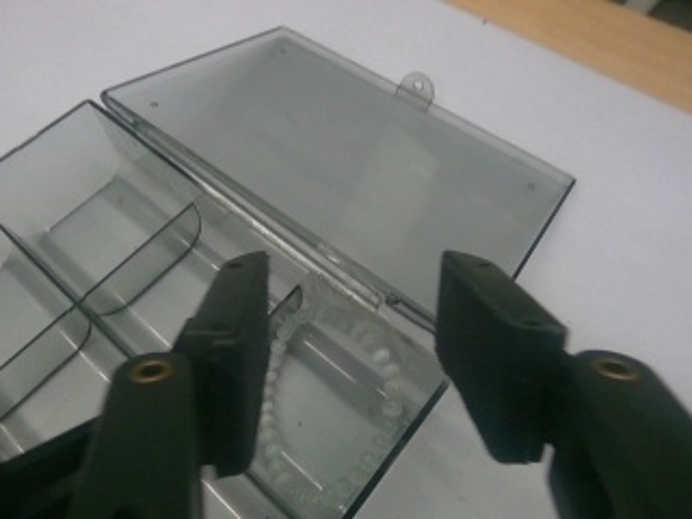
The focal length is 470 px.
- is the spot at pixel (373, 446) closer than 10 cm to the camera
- No
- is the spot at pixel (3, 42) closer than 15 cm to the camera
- No
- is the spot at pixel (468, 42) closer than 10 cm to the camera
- No
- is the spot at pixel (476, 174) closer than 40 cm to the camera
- Yes
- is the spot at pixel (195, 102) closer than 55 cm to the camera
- Yes
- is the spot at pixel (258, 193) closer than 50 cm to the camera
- Yes
